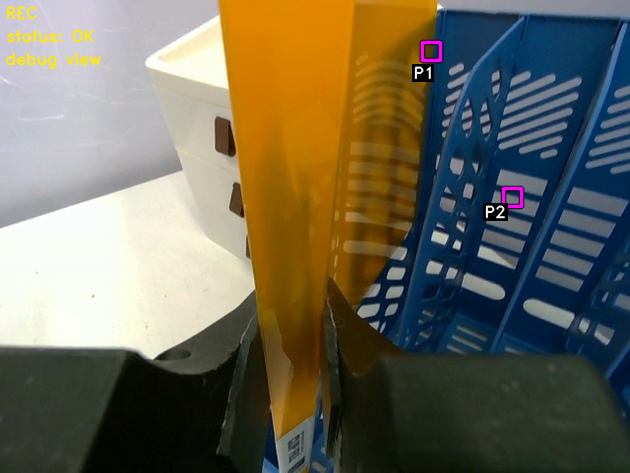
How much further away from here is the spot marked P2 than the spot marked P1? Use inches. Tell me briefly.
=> The spot marked P2 is farther by 1.8 in.
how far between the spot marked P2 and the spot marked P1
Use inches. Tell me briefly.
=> I get 5.0 in.
